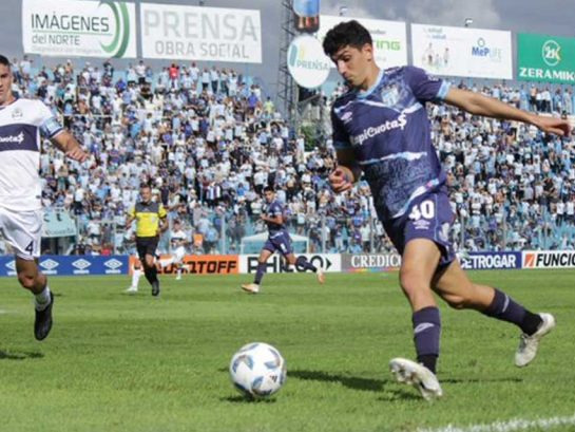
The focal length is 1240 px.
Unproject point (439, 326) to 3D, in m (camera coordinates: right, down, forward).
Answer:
(1.01, 0.74, 8.23)

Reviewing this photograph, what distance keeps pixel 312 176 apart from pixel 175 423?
44.2 meters

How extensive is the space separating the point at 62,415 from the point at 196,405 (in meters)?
0.88

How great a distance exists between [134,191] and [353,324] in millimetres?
29331

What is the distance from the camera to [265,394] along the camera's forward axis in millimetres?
7964

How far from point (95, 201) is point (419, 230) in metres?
35.1

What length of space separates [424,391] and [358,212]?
3821 cm

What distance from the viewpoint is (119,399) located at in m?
8.11

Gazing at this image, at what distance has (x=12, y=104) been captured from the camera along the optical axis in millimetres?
11333

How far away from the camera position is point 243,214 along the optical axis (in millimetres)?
42983

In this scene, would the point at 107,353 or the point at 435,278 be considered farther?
the point at 107,353

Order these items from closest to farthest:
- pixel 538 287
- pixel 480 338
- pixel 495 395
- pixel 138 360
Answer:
1. pixel 495 395
2. pixel 138 360
3. pixel 480 338
4. pixel 538 287

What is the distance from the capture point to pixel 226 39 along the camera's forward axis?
194 feet

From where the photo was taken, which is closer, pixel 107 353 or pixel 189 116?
pixel 107 353

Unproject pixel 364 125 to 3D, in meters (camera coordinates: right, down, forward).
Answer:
(0.53, -0.63, 8.60)

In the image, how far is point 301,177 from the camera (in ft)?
168

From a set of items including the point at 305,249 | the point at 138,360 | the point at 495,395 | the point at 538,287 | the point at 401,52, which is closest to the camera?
the point at 495,395

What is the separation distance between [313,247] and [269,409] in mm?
36655

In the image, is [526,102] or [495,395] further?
[526,102]

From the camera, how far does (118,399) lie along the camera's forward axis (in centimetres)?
811

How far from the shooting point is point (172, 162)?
158 ft

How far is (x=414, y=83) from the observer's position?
8.62m

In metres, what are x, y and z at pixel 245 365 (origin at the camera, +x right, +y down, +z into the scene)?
(-0.27, 0.96, 7.96)
